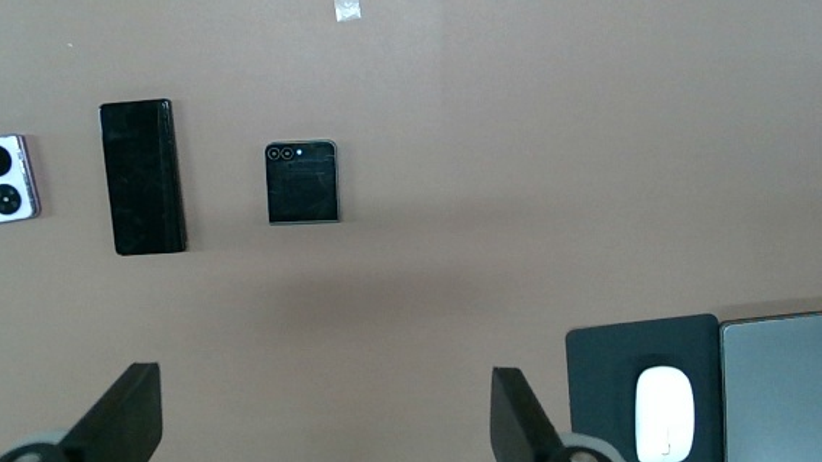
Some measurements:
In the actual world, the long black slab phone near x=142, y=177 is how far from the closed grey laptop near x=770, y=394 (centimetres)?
Approximately 69.9 cm
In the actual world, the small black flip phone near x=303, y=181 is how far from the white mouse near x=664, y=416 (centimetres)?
Approximately 45.8 cm
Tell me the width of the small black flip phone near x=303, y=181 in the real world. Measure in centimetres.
Approximately 7.3 cm
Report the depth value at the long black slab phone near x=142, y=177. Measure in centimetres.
Approximately 57.0 cm
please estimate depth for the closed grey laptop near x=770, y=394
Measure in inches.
Approximately 23.3 in
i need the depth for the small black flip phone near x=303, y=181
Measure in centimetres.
Approximately 57.4 cm
